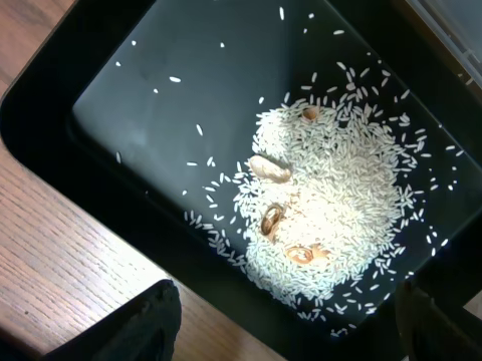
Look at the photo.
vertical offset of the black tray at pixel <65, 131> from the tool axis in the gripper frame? up by 1.2 centimetres
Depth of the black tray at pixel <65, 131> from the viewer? 19.9 centimetres
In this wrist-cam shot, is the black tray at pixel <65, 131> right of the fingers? no
